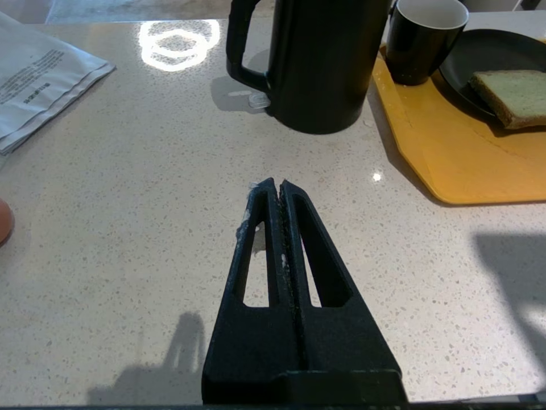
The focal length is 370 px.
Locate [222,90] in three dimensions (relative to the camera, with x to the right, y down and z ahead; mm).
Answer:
(-76, -169, 542)

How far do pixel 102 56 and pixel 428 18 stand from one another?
1.621 ft

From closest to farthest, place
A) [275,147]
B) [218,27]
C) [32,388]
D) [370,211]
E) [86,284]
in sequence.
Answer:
1. [32,388]
2. [86,284]
3. [370,211]
4. [275,147]
5. [218,27]

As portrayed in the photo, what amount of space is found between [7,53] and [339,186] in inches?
21.90

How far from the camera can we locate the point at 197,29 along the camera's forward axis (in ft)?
2.055

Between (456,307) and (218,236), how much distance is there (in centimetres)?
25.6

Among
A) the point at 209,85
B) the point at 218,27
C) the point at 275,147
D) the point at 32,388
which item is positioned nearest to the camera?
the point at 32,388

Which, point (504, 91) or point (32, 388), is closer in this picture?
point (32, 388)

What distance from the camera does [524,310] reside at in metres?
0.387

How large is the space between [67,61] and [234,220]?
0.386m

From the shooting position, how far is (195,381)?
324 mm

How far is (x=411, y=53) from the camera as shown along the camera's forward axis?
521 mm

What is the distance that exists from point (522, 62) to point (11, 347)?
2.501 feet

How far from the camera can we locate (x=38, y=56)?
1.806ft

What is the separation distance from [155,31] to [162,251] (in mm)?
424

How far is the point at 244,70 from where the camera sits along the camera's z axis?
0.452 meters

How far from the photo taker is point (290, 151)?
48.5cm

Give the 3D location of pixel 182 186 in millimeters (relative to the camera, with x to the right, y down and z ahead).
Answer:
(-111, -23, 441)

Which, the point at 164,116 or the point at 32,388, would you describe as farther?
the point at 164,116

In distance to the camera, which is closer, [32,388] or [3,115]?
[32,388]

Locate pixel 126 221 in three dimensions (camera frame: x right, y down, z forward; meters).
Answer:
(-0.168, 0.019, 0.409)

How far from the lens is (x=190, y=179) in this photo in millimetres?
447

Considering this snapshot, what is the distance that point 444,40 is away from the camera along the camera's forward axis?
0.499 meters
